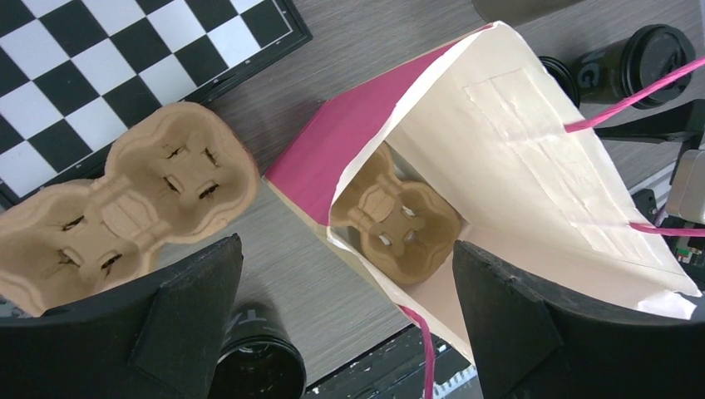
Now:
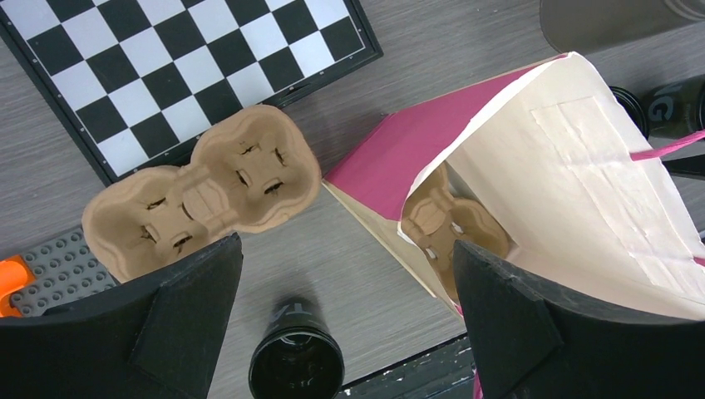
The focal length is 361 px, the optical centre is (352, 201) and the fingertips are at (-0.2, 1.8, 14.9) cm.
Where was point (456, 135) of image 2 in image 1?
[384, 122]
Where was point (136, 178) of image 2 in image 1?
[40, 198]
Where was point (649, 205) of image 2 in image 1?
[586, 176]
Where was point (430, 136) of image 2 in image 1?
[361, 124]
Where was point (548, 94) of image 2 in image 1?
[478, 69]
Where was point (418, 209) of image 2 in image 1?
[366, 197]
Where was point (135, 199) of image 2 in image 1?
[42, 221]
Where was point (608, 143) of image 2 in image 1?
[543, 116]
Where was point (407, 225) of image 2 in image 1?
[357, 215]
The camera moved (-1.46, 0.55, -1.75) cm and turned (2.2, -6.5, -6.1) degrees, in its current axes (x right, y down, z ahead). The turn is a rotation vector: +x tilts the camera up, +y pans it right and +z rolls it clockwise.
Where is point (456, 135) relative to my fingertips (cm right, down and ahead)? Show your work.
Match in image 1: (384, 122)
Lens distortion: small
Corrected for the turn = (384, 122) rotated by (-2.2, 6.5, 6.1) degrees = (433, 141)
Parallax in x = 433 - 456 = -23 px
Pixels from centre = 433 - 352 = 81 px
Depth = (focal length * move right - pixels from centre * move ahead) / parallax = (361 * (-1.46) - 81 * (-1.75)) / (-23) = (-527.06 - (-141.75)) / (-23) = -385.31 / (-23) = 16.8 cm
Right of the camera = (x - centre x) * depth / focal length = (456 - 352) * 16.8 / 361 = 4.8 cm
Down from the camera = (y - centre y) * depth / focal length = (135 - 201) * 16.8 / 361 = -3.1 cm
From the fingertips = (right, down, depth) - fingertips = (4.8, -3.1, 16.8) - (-0.2, 1.8, 14.9) = (5.0, -4.9, 1.9) cm
Between the fingers? no
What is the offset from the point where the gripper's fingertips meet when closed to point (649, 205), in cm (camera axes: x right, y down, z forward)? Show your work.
Match in image 1: (586, 176)
Lens distortion: small, but the point shifts too little to triangulate reliably
Depth by eye: about 19.2 cm
Right of the camera: about 16.1 cm
Down from the camera: about 0.2 cm
From the fingertips = (right, down, depth) - fingertips = (16.1, 0.2, 19.2) - (-0.2, 1.8, 14.9) = (16.3, -1.6, 4.3) cm
Between the fingers? no
